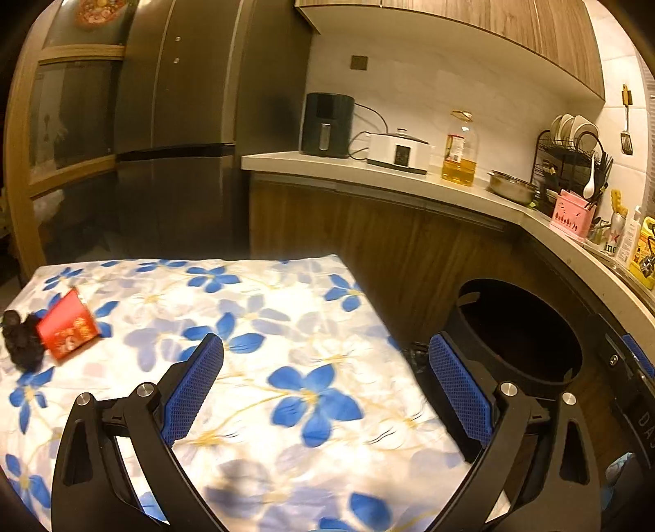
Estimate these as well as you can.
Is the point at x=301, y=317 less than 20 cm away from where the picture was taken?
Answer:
nope
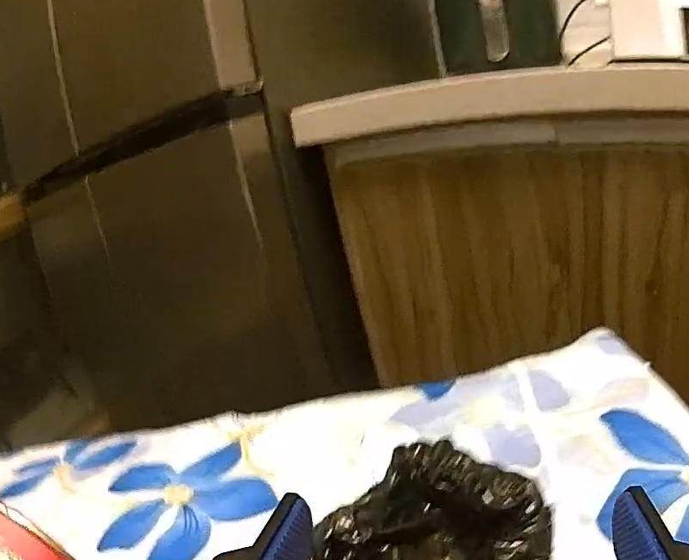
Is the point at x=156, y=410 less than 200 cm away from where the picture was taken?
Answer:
yep
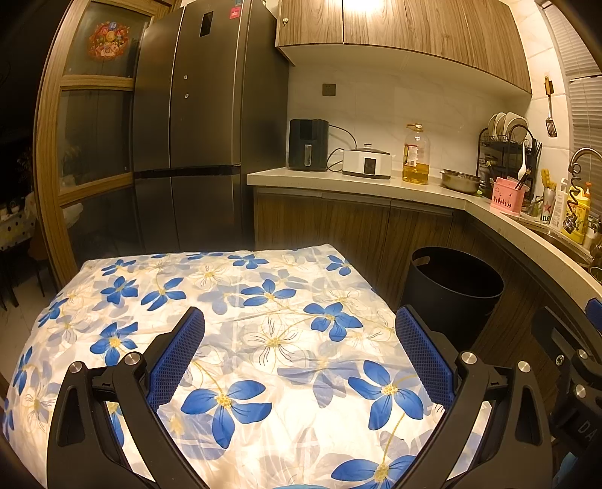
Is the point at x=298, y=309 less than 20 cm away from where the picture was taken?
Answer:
nope
